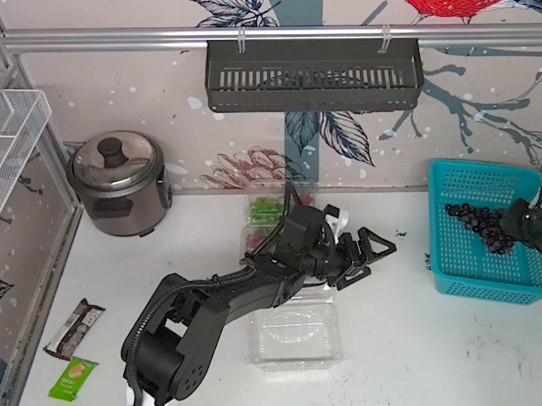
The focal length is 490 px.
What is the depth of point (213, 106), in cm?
92.7
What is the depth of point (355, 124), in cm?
114.9
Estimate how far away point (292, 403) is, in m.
0.895
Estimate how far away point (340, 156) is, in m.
1.212
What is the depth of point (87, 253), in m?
1.130
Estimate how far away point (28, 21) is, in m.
0.957
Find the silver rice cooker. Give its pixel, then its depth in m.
(122, 180), 1.014 m
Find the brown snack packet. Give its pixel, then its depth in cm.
(73, 331), 97.2 cm
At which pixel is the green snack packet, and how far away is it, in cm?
(67, 386), 90.6 cm
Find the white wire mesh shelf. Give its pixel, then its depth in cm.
(2, 133), 91.2 cm
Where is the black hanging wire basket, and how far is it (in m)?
(243, 75), 0.957 m
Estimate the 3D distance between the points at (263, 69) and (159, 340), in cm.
60.0
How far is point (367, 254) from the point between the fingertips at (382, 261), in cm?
10.7
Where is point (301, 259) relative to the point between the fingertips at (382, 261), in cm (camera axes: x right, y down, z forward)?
-15.9, -1.2, -12.4
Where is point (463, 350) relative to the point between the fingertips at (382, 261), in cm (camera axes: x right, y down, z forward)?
16.5, 17.7, 2.8
